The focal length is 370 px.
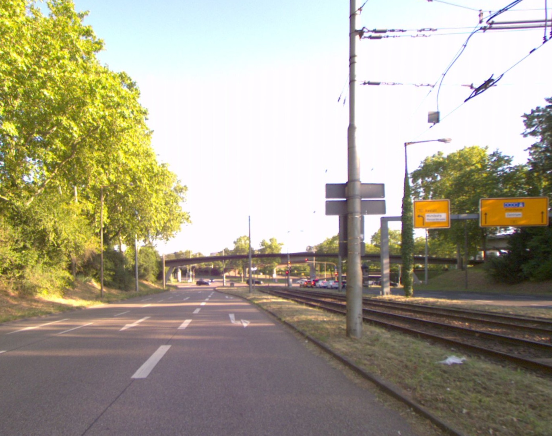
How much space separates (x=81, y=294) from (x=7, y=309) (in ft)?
41.2

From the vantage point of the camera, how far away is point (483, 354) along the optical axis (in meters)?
8.18

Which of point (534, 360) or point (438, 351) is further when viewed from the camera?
point (438, 351)

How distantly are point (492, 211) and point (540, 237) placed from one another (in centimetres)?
1610

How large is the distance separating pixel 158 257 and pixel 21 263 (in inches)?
1847

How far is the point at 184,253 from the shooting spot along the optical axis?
2948 inches

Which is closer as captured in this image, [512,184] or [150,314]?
[150,314]

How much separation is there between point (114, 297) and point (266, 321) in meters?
22.9

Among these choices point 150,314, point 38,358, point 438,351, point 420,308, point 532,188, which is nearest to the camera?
point 38,358

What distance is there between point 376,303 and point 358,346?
1677cm

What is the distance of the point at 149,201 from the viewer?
137 feet

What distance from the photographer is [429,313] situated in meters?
17.6

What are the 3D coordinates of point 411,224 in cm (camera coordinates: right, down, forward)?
(810, 61, 2488)

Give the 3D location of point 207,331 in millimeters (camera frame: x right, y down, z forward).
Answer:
(-2255, 3655, 11266)

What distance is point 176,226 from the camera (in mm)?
63401

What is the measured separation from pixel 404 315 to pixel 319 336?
7.80m

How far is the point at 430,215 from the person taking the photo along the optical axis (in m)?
28.5

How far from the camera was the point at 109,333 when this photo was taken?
1090 centimetres

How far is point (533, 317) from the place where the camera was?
46.0ft

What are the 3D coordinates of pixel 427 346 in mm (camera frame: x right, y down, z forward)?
(3501, 3090, 8968)

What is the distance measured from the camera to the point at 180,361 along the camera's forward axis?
6.99m

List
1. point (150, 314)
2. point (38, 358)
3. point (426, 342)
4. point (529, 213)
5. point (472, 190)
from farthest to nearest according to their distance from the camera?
point (472, 190) > point (529, 213) > point (150, 314) > point (426, 342) > point (38, 358)
